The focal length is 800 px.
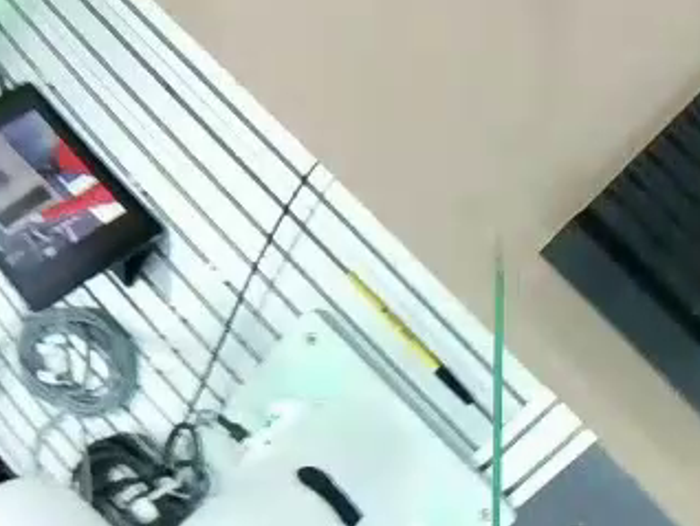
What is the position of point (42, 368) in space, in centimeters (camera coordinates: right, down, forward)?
(-32.9, 10.1, 79.3)

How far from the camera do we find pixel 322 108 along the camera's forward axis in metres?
0.514

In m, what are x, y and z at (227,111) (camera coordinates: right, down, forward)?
(-0.109, -0.135, 0.687)

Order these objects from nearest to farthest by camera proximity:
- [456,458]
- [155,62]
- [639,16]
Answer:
[639,16], [456,458], [155,62]

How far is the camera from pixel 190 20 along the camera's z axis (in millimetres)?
544

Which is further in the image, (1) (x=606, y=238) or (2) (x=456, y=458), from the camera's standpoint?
(2) (x=456, y=458)

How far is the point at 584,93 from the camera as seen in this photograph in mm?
452

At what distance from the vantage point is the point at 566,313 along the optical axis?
1.536 ft

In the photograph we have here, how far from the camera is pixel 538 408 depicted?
614 millimetres

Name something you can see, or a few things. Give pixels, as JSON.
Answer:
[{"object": "thin green board", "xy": [498, 392]}]

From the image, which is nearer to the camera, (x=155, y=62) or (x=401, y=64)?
(x=401, y=64)

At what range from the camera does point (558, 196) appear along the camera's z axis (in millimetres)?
464

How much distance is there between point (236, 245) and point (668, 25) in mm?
413

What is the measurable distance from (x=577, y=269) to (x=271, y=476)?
0.854ft

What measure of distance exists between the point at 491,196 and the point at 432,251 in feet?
0.169

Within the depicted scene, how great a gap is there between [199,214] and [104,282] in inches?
5.26

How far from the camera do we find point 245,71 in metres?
0.532

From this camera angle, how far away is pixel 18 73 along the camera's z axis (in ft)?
2.579
